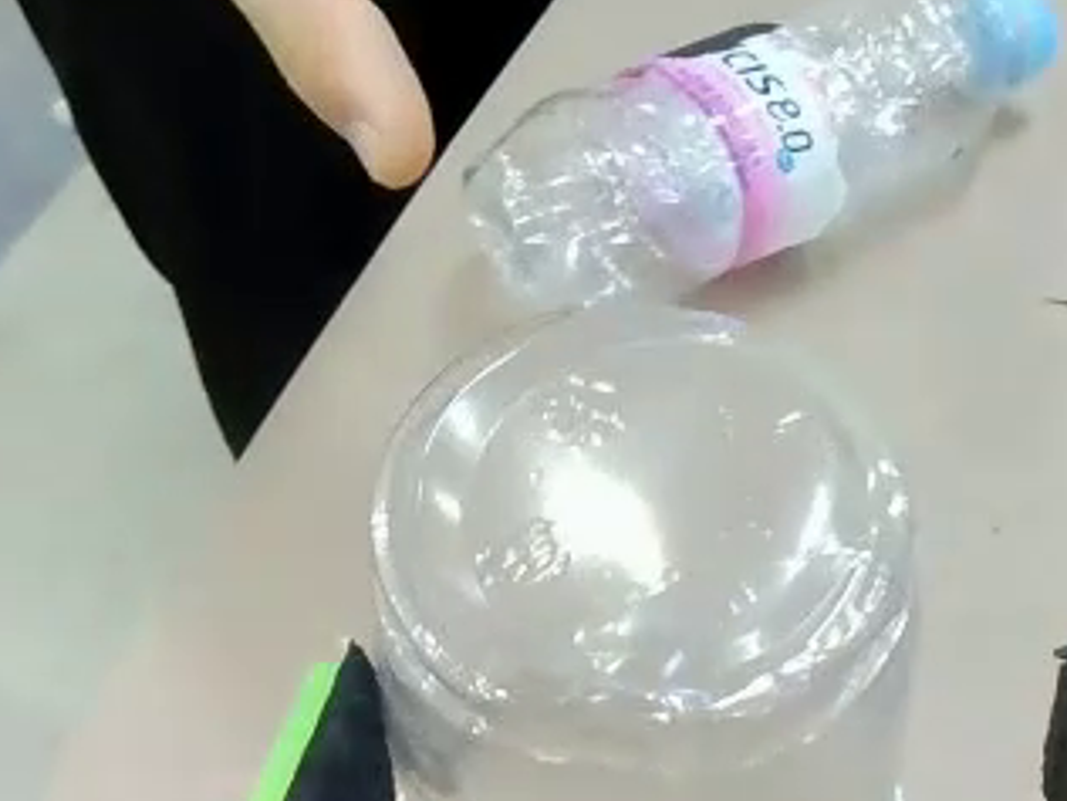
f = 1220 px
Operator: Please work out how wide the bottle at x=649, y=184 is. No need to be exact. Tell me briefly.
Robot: That'd be about 5 cm.
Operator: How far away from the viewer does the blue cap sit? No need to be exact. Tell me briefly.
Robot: Roughly 32 cm.
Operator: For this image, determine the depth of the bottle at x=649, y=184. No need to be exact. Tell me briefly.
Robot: Maybe 26 cm.
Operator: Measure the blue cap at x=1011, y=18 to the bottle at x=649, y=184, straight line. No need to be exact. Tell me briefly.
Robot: Best guess: 13 cm.
